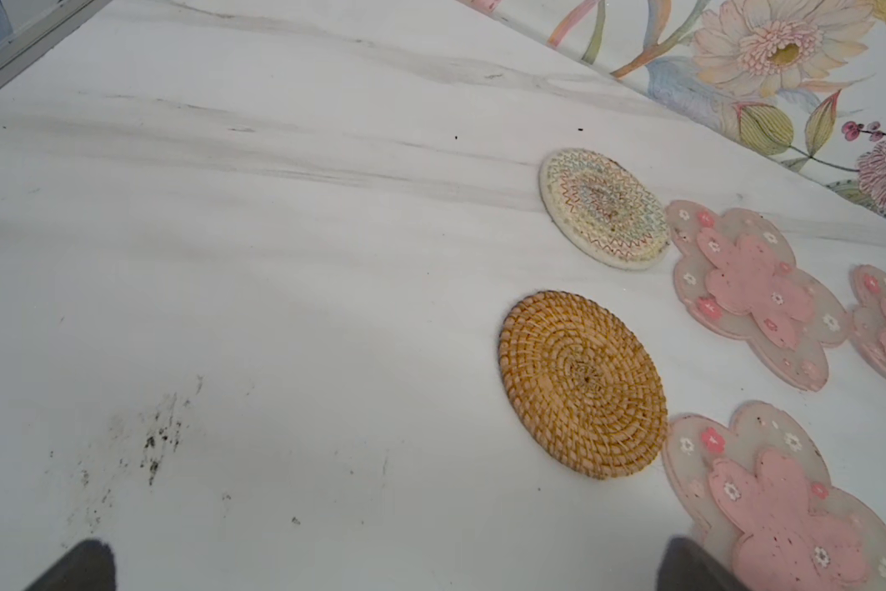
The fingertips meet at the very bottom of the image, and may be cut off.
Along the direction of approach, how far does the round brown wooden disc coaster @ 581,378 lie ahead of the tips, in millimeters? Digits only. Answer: 199
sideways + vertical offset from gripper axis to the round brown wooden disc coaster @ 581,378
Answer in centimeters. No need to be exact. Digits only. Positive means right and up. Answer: 12, -12
